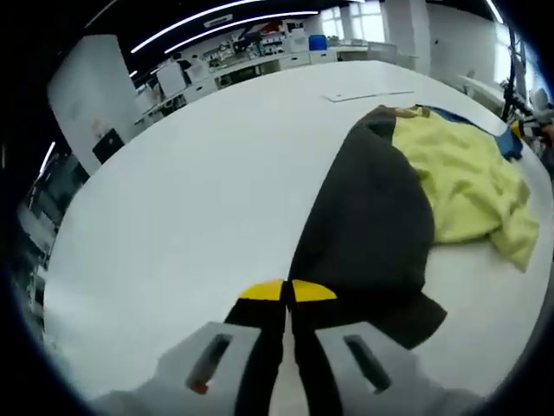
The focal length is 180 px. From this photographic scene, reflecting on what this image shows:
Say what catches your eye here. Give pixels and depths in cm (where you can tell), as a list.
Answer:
- blue bin (318, 42)
- wide white bench (199, 191): 23.9 cm

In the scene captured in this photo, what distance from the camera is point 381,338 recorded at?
0.049 metres

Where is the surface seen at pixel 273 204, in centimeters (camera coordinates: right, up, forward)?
(-1.1, 0.0, 19.3)

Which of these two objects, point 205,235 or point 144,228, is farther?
point 144,228

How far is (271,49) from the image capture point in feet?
12.121

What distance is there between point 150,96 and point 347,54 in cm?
299.8

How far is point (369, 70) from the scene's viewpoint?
0.559 m

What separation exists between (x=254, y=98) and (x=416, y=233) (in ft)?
1.758

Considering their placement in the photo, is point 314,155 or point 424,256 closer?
point 424,256

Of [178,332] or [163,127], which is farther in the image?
[163,127]

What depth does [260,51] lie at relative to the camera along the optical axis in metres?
3.663

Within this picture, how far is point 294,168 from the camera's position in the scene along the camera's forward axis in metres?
0.224

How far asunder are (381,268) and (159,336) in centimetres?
22.4

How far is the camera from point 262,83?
0.609 meters

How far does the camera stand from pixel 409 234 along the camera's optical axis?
0.420 feet

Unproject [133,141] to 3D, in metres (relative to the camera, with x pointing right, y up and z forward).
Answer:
(-0.789, 0.331, 0.664)

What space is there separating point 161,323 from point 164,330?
0.010 metres

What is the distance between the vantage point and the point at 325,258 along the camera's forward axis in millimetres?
138
